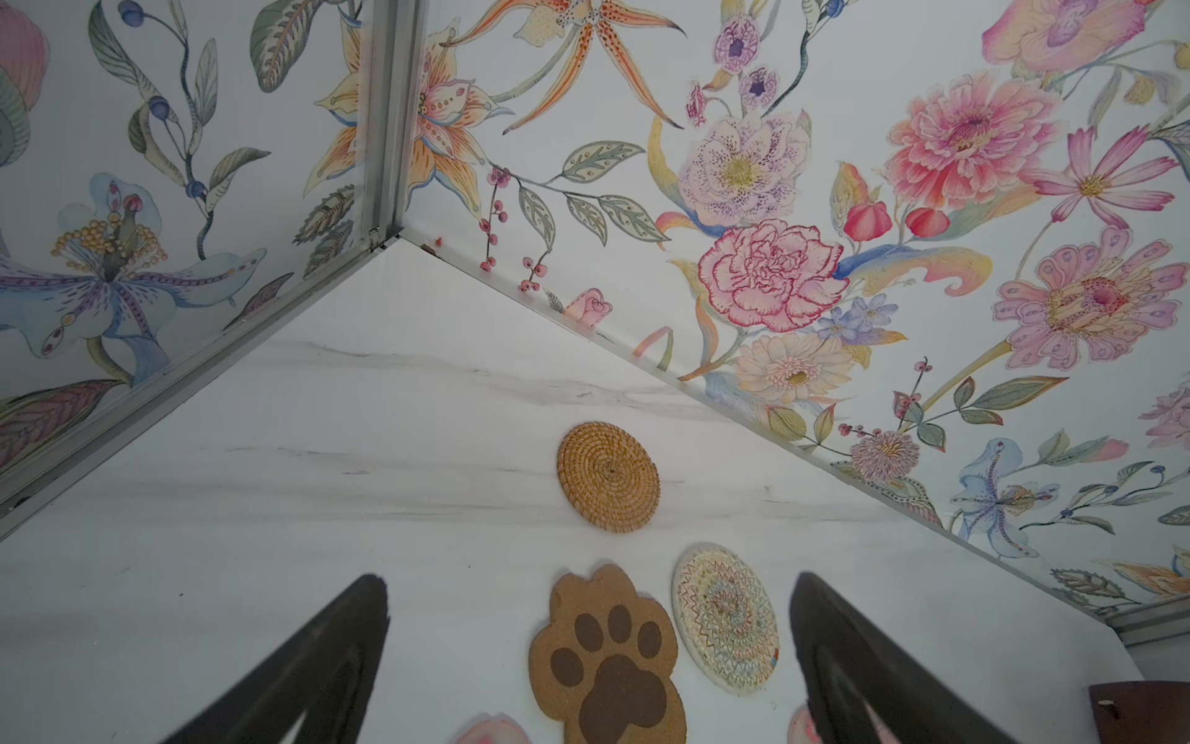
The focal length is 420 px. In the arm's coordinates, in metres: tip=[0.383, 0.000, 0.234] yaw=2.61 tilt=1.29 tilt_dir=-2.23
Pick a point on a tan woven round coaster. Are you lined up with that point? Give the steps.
Tan woven round coaster: pixel (609, 478)
Going straight down, the gripper lands at: (430, 739)
Gap right in the picture ≈ 0.120 m
Gap up in the picture ≈ 0.181 m
Picture right, in the arm's axes = (cos(yaw), sin(yaw)) = (cos(2.61), sin(2.61)) = (-0.862, 0.507)
Picture up, in the arm's axes = (-sin(yaw), cos(yaw)) = (-0.507, -0.862)
Move = gap right * picture right + gap up * picture up = 0.120 * (-0.862, 0.507) + 0.181 * (-0.507, -0.862) = (-0.195, -0.095) m
Target = tip + move = (0.383, 0.000) + (-0.195, -0.095) = (0.188, -0.095) m
Distance to move = sqrt((-0.195)^2 + (-0.095)^2) = 0.217 m
Lined up (within 0.02 m)? 0.217 >= 0.02, so no
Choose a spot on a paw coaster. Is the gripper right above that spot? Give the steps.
Paw coaster: pixel (605, 649)
Going straight down, the gripper lands at: (430, 739)
Gap right in the picture ≈ 0.109 m
Gap up in the picture ≈ 0.049 m
Picture right, in the arm's axes = (cos(yaw), sin(yaw)) = (cos(2.61), sin(2.61)) = (-0.862, 0.507)
Picture up, in the arm's axes = (-sin(yaw), cos(yaw)) = (-0.507, -0.862)
Move = gap right * picture right + gap up * picture up = 0.109 * (-0.862, 0.507) + 0.049 * (-0.507, -0.862) = (-0.119, 0.013) m
Target = tip + move = (0.383, 0.000) + (-0.119, 0.013) = (0.264, 0.013) m
Distance to move = sqrt((-0.119)^2 + 0.013^2) = 0.120 m
Lined up (within 0.02 m)? 0.120 >= 0.02, so no
